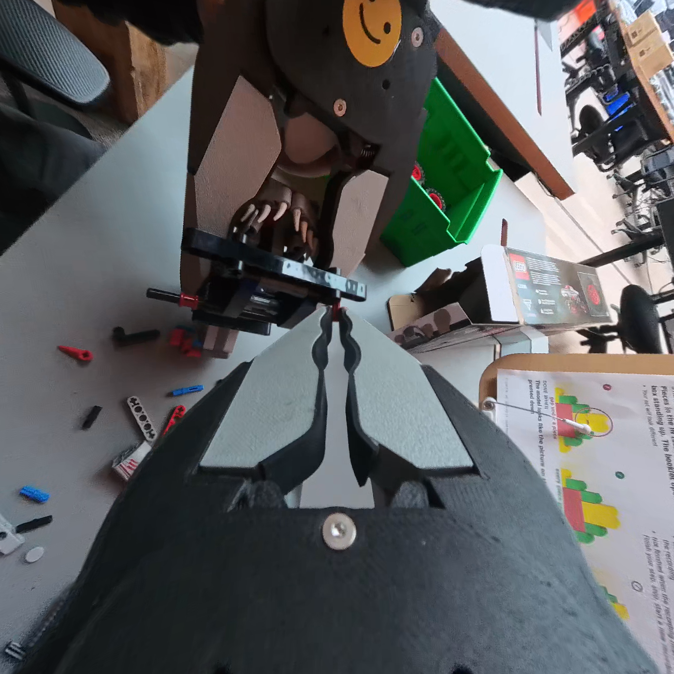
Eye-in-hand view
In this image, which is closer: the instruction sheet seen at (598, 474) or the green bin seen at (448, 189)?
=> the instruction sheet
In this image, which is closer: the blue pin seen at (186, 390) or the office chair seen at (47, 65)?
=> the blue pin
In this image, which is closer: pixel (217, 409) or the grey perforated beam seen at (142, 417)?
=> pixel (217, 409)
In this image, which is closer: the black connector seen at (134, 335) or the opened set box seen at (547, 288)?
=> the black connector
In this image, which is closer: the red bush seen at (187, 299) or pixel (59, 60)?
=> the red bush seen at (187, 299)
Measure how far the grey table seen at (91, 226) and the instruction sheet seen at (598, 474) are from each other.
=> ~524 millimeters
